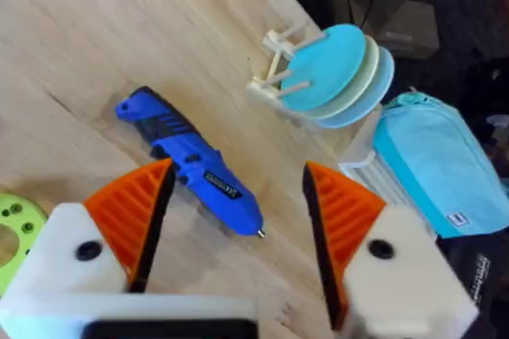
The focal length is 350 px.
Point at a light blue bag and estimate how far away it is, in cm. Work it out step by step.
Position in the image: (426, 143)
Edge pixels: (408, 193), (478, 142)
Apparent size = √((478 − 408)² + (193 − 142)²) = 87 px
Real size ≈ 10.5 cm
Depth = focal length × real size / apparent size = 350 × 10.5 / 87 = 42.2 cm
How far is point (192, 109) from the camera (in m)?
0.407
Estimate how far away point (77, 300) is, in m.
0.135
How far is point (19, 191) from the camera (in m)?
0.324
